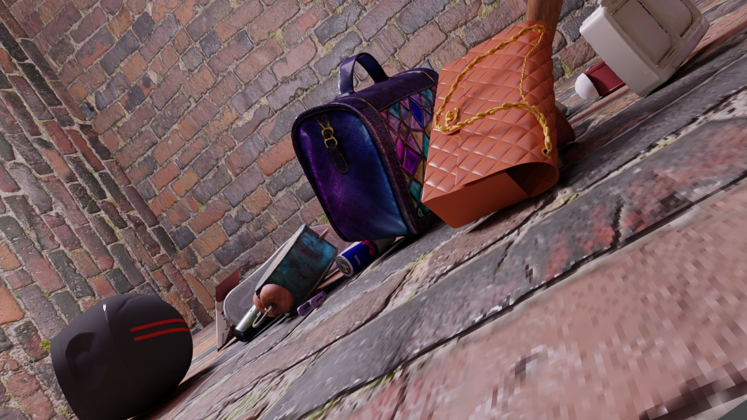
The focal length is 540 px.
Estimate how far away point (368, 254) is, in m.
0.709
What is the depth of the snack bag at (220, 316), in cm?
90.3
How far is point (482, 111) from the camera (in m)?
0.427
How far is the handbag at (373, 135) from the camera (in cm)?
68.1
